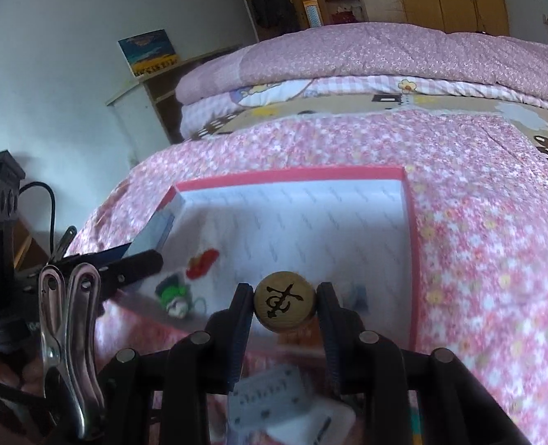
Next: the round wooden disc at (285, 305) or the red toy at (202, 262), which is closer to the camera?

round wooden disc

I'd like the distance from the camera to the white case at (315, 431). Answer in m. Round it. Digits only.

0.11

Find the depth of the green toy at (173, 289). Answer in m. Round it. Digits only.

0.22

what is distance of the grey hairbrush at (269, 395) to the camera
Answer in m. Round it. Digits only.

0.14

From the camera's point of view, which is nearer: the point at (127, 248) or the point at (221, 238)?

point at (127, 248)

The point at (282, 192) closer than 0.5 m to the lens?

Yes.

